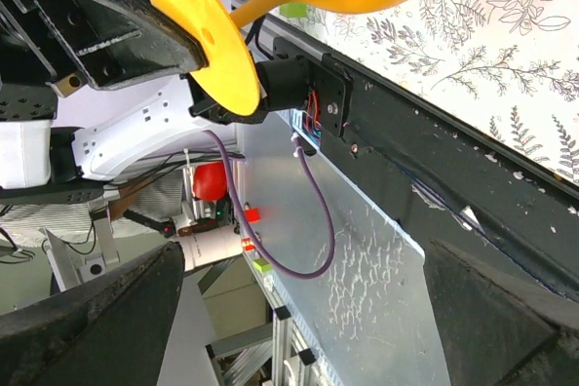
| fingertip-to-small green block @ (293, 13) distance (millimetres) | 449 |
